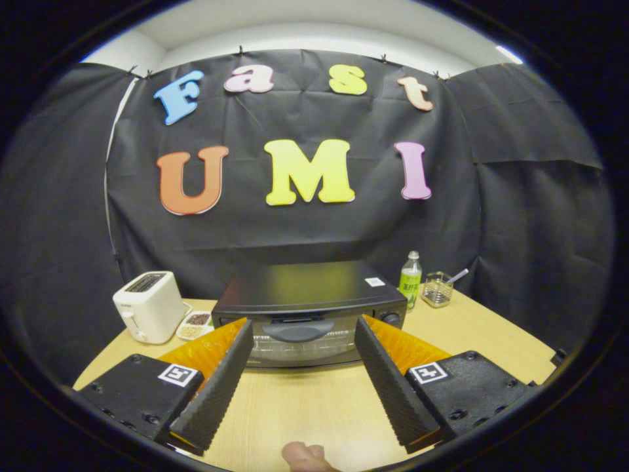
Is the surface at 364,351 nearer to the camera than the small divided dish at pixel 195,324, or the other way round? The surface at 364,351
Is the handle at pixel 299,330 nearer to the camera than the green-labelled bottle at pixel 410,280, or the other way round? The handle
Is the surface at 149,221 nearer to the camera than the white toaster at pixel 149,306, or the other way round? The white toaster at pixel 149,306
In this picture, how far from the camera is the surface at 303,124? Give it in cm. Approx. 81.1 cm
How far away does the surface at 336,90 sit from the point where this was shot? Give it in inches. Approx. 32.5 in
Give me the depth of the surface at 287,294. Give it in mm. Approx. 350 mm
